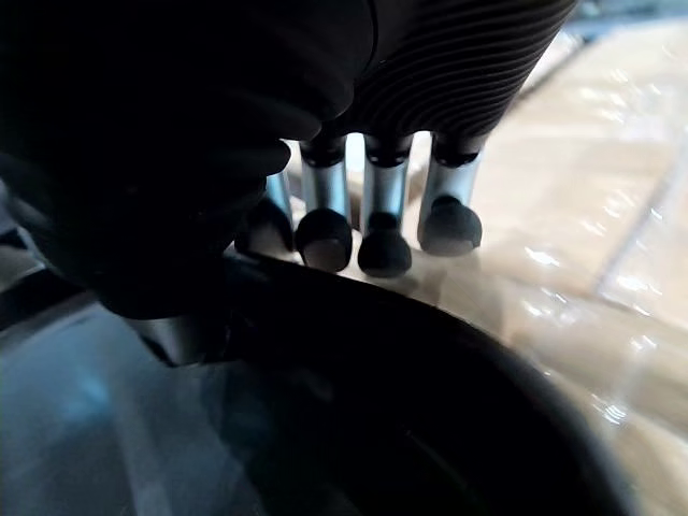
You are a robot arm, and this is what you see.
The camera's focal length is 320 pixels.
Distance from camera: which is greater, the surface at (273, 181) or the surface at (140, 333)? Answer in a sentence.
The surface at (273, 181) sits farther back.
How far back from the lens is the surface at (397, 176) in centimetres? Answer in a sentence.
It's about 11.9 cm away.
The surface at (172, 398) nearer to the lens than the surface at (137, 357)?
Yes.
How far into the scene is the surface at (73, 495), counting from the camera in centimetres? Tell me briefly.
Roughly 9.1 cm.
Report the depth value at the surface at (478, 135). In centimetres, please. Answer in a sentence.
I'd say 8.0 cm.
